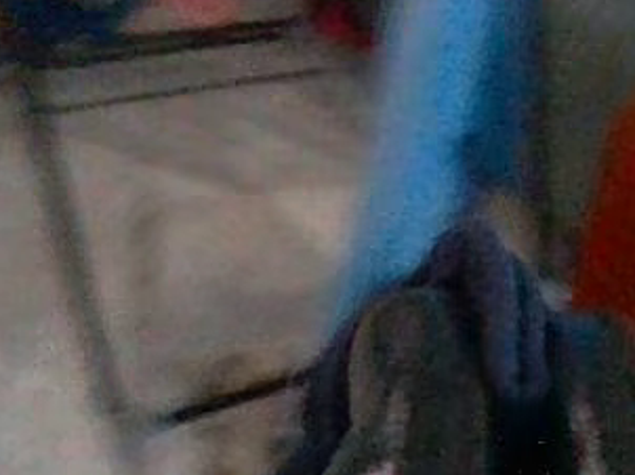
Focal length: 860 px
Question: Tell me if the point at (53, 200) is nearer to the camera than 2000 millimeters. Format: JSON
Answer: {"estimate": true}

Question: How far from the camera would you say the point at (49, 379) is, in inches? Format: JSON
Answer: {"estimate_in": 39.7}

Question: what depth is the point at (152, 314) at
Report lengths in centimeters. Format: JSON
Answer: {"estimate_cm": 108.6}

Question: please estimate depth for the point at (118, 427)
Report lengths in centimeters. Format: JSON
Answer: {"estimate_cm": 94.1}

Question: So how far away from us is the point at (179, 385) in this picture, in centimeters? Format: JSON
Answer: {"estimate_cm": 100.1}

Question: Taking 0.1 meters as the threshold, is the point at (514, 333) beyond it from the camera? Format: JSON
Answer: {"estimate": false}

